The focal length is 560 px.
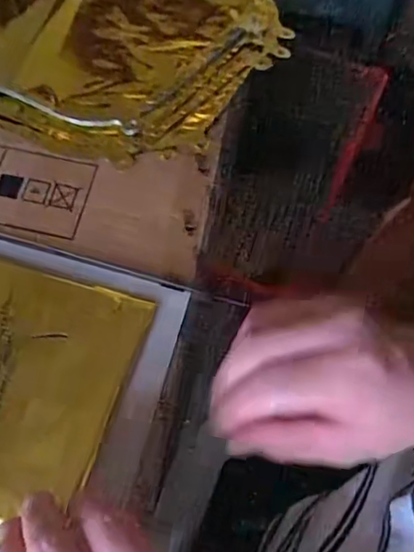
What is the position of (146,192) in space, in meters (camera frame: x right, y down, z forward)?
(-0.044, -0.055, 0.387)

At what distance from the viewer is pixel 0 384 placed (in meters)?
0.282

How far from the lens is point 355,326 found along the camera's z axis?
0.247 m

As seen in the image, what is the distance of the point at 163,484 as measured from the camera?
27.4 centimetres

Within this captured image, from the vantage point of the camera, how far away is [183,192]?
15.34 inches

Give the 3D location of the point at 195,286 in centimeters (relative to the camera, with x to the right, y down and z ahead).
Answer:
(-0.9, 0.8, 34.2)

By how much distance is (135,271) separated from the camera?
341 mm

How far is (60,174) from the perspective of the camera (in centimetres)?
37.9

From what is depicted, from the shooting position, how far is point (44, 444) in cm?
26.9

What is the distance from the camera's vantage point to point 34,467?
0.856 feet

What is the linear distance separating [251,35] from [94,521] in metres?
0.408

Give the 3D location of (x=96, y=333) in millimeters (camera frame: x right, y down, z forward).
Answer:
(-64, 34, 310)

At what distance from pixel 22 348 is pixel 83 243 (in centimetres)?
8.3

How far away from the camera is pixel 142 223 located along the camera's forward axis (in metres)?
0.371
